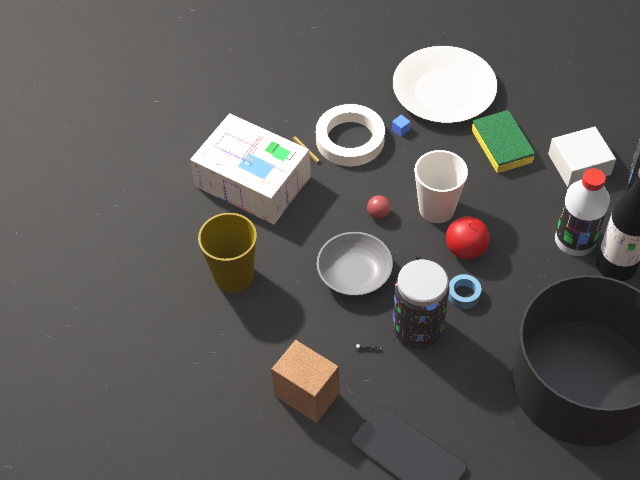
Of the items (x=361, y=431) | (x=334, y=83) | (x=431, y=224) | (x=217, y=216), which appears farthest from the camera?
(x=334, y=83)

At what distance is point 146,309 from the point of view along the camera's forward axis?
1555 mm

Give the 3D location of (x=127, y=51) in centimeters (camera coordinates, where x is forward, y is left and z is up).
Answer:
(185.7, 33.5, 32.8)

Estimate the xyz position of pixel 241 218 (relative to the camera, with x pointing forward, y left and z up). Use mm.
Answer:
(1521, 112, 31)

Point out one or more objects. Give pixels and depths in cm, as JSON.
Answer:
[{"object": "box", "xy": [251, 168], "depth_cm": 161.3}]

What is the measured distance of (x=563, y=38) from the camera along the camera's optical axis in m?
1.851

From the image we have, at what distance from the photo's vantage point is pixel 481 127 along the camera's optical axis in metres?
1.706

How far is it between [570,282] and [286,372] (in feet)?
1.317

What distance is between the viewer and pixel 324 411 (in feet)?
4.756

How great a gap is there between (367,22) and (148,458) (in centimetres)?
87.7

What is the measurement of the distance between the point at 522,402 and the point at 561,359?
97 millimetres

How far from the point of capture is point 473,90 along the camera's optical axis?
5.841 ft

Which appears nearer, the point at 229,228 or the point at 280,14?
the point at 229,228

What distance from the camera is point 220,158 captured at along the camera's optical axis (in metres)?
1.626

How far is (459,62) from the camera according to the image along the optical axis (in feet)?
5.932

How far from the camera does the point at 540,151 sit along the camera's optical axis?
5.602 feet

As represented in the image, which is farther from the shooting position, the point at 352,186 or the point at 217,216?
the point at 352,186

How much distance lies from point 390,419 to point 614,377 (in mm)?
317
